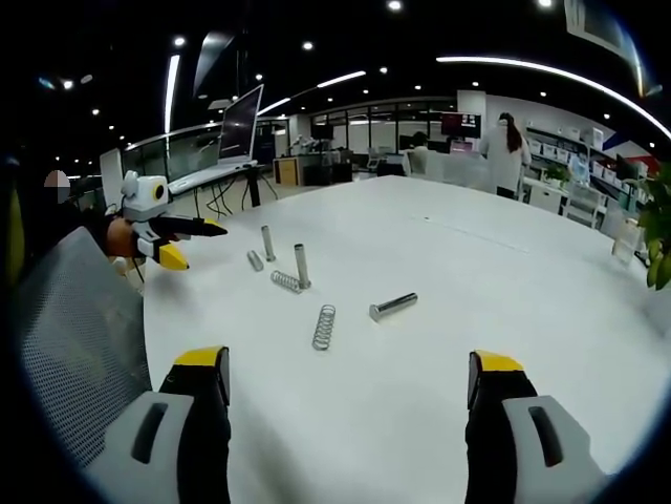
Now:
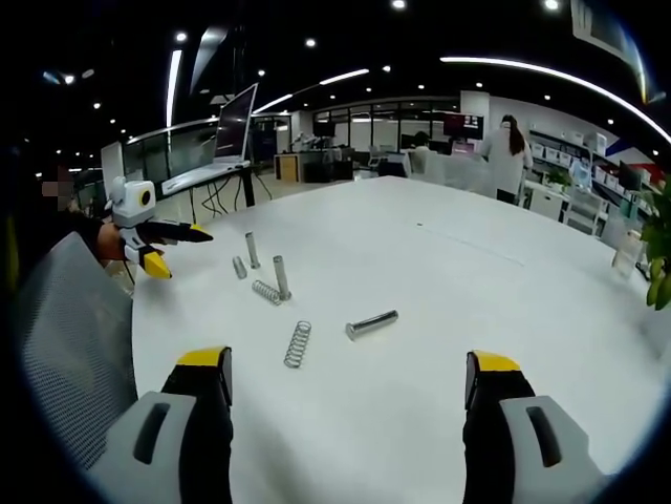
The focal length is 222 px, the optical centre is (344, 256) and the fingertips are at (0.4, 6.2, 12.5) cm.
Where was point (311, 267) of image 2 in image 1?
[327, 258]
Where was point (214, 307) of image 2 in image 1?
[232, 298]
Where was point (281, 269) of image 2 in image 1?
[302, 257]
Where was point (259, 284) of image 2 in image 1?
[278, 274]
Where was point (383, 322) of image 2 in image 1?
[404, 303]
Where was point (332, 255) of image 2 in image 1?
[346, 247]
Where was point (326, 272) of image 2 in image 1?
[342, 262]
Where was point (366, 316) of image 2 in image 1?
[386, 299]
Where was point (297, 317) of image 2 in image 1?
[320, 302]
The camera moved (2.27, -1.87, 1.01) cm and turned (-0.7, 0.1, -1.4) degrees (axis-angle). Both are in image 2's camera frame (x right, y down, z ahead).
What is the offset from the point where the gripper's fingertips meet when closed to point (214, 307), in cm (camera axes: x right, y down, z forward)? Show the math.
Same point in image 1: (232, 298)
Lens distortion: too large to triangulate
Depth by eye ≈ 25.2 cm
Right of the camera ≈ -17.2 cm
Down from the camera ≈ 6.7 cm
From the fingertips = (right, down, depth) − fingertips = (-17.2, 6.7, 25.2) − (0.4, 6.2, 12.5) = (-17.6, 0.5, 12.7) cm
Between the fingers? no
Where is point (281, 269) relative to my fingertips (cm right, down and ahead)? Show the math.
Same point in image 1: (302, 257)
Lens distortion: small
With the camera's turn undone = (302, 257) rotated by (0.7, -0.1, 1.4) degrees = (302, 253)
Shift in x = 302 − 281 = 21 px
Pixels from centre = 302 − 344 = -42 px
Depth = (focal length × move right − pixels from centre × move ahead) / shift = (222 × 2.27 − (-42) × 1.01) / 21 = (503.94 − (-42.42)) / 21 = 546.36 / 21 = 26.0 cm
Right of the camera ≈ -7.6 cm
Down from the camera ≈ 1.5 cm
From the fingertips = (right, down, depth) − fingertips = (-7.6, 1.5, 26.0) − (0.4, 6.2, 12.5) = (-8.0, -4.7, 13.5) cm
Between the fingers? no
